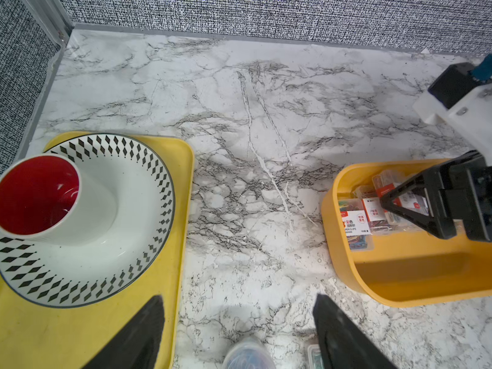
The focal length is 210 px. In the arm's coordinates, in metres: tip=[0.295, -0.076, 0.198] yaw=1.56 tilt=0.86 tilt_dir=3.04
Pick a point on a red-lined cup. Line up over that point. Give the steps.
Red-lined cup: pixel (50, 204)
Going straight down, the gripper lands at: (222, 287)
Offset right in the image ≈ -0.207 m
Offset up in the image ≈ 0.088 m
Image right, in the arm's axes = (cos(yaw), sin(yaw)) = (cos(1.56), sin(1.56)) = (0.011, 1.000)
Image up, in the arm's axes = (-sin(yaw), cos(yaw)) = (-1.000, 0.011)
Move = offset right * image right + offset up * image up = -0.207 * (0.011, 1.000) + 0.088 * (-1.000, 0.011) = (-0.090, -0.206) m
New position = tip + move = (0.295, -0.076) + (-0.090, -0.206) = (0.205, -0.282) m
Length of the move = sqrt((-0.090)^2 + (-0.206)^2) = 0.225 m
Lined up already (within 0.02 m)? 0.225 >= 0.02, so no
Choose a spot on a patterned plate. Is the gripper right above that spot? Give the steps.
Patterned plate: pixel (61, 275)
Going straight down, the gripper lands at: (222, 287)
Offset right in the image ≈ -0.188 m
Offset up in the image ≈ 0.014 m
Image right, in the arm's axes = (cos(yaw), sin(yaw)) = (cos(1.56), sin(1.56)) = (0.011, 1.000)
Image up, in the arm's axes = (-sin(yaw), cos(yaw)) = (-1.000, 0.011)
Move = offset right * image right + offset up * image up = -0.188 * (0.011, 1.000) + 0.014 * (-1.000, 0.011) = (-0.016, -0.188) m
New position = tip + move = (0.295, -0.076) + (-0.016, -0.188) = (0.279, -0.264) m
Length of the move = sqrt((-0.016)^2 + (-0.188)^2) = 0.189 m
Lined up (within 0.02 m)? 0.189 >= 0.02, so no
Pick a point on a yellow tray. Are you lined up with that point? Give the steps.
Yellow tray: pixel (24, 335)
Going straight down, the gripper lands at: (222, 287)
Offset right in the image ≈ -0.223 m
Offset up in the image ≈ -0.043 m
Image right, in the arm's axes = (cos(yaw), sin(yaw)) = (cos(1.56), sin(1.56)) = (0.011, 1.000)
Image up, in the arm's axes = (-sin(yaw), cos(yaw)) = (-1.000, 0.011)
Move = offset right * image right + offset up * image up = -0.223 * (0.011, 1.000) + (-0.043) * (-1.000, 0.011) = (0.041, -0.223) m
New position = tip + move = (0.295, -0.076) + (0.041, -0.223) = (0.336, -0.299) m
Length of the move = sqrt(0.041^2 + (-0.223)^2) = 0.227 m
Lined up (within 0.02 m)? 0.227 >= 0.02, so no
